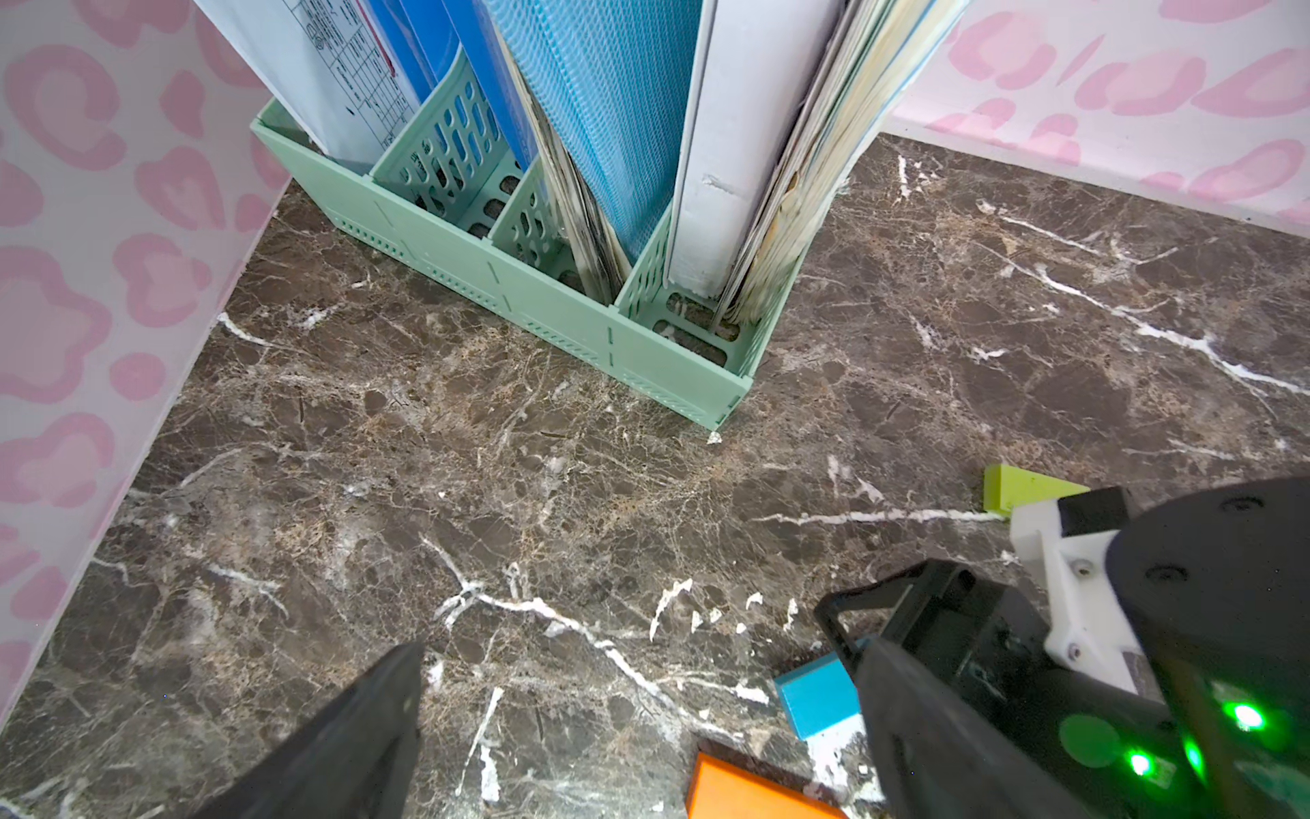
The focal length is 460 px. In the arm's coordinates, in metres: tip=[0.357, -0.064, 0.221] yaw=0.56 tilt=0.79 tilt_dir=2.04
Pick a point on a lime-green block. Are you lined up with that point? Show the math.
Lime-green block: pixel (1027, 487)
Spot straight below the gripper: (609, 601)
Gap right in the picture ≈ 0.276 m
Gap up in the picture ≈ 0.065 m
Picture right, in the arm's axes = (cos(yaw), sin(yaw)) = (cos(0.56), sin(0.56)) = (0.847, 0.531)
Picture up, in the arm's axes = (-sin(yaw), cos(yaw)) = (-0.531, 0.847)
Move = gap right · picture right + gap up · picture up = 0.276 · (0.847, 0.531) + 0.065 · (-0.531, 0.847) = (0.199, 0.202) m
Target = tip + move = (0.357, -0.064) + (0.199, 0.202) = (0.556, 0.138) m
Distance to move = √(0.199² + 0.202²) = 0.284 m
Lined up (within 0.02 m)? 0.284 ≥ 0.02, so no
